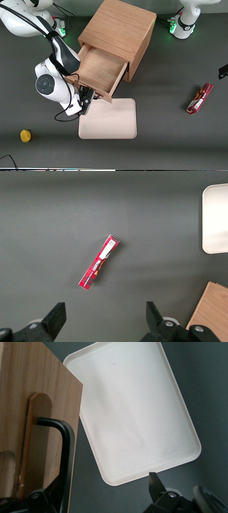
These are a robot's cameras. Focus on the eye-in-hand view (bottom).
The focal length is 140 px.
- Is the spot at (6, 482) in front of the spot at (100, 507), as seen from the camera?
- Yep.
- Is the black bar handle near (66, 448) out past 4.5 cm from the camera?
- Yep.
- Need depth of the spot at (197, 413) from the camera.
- It's about 35.1 cm away.
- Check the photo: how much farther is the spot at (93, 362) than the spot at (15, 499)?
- 27.4 cm.
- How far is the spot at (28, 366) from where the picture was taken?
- About 11.3 cm from the camera.
